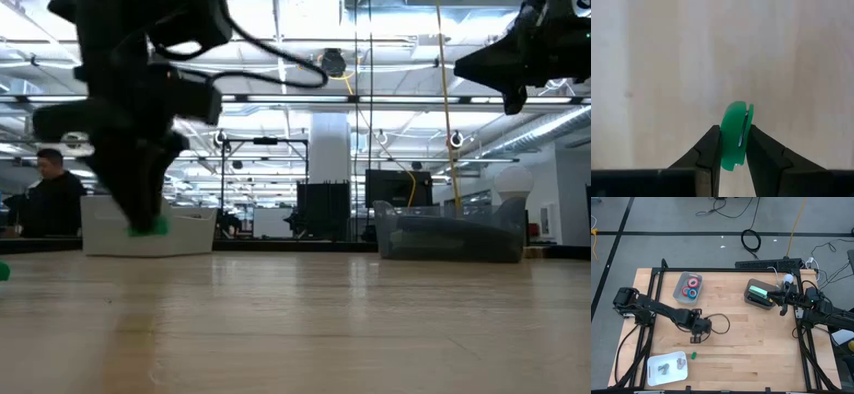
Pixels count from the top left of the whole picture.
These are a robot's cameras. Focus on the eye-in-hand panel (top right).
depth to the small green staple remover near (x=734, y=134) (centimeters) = 9.5
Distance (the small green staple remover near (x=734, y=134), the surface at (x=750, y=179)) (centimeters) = 7.7
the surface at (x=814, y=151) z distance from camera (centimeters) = 14.1
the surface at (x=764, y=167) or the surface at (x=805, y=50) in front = surface at (x=764, y=167)
